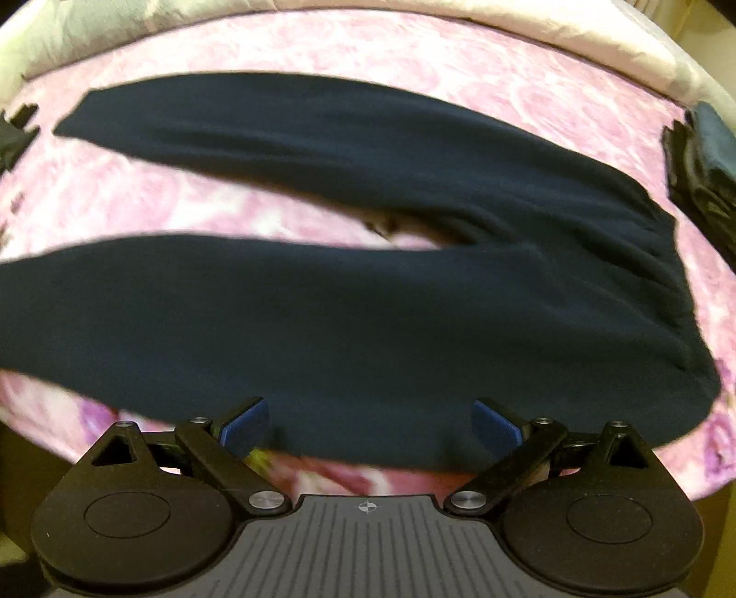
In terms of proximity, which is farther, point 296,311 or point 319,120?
point 319,120

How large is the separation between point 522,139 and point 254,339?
33.6cm

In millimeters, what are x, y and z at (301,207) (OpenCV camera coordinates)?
(-52, -94, 290)

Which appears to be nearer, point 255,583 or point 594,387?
point 255,583

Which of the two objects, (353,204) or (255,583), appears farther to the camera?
(353,204)

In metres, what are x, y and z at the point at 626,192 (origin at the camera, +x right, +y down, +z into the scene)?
(0.308, -0.141, 0.289)

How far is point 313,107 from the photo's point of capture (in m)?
0.325

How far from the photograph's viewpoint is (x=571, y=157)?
0.988 ft

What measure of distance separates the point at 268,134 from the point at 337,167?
94 millimetres

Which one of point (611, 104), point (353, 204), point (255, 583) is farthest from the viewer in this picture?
point (611, 104)

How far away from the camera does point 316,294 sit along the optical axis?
0.800ft

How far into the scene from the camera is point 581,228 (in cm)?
26.2

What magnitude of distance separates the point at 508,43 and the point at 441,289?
1.760 feet

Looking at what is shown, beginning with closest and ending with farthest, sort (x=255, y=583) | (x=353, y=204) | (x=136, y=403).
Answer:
1. (x=255, y=583)
2. (x=136, y=403)
3. (x=353, y=204)

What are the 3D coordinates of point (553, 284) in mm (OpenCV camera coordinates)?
(153, -24, 242)

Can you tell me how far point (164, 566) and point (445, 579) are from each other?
4.2cm

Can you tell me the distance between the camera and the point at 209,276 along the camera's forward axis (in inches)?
9.81

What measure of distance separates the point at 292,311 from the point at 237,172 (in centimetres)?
16.1

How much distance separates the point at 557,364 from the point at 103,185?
0.489 m

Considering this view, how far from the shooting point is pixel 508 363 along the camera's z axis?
231 millimetres

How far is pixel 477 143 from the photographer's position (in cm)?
30.9

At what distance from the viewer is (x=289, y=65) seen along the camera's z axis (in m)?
0.366

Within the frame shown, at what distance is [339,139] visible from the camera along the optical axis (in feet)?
1.008
